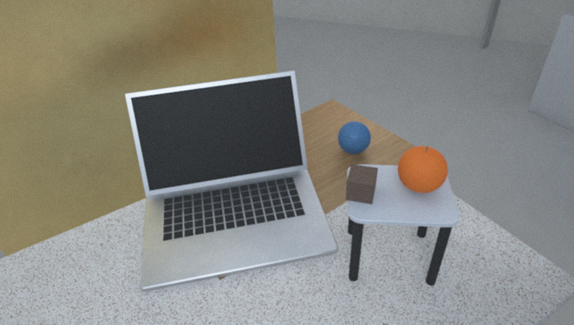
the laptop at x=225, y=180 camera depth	0.869 m
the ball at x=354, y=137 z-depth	0.895 m
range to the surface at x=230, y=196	0.836 m
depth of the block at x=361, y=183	0.589 m
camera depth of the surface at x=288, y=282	0.689 m
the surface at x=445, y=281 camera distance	0.678 m
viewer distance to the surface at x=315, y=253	0.717 m
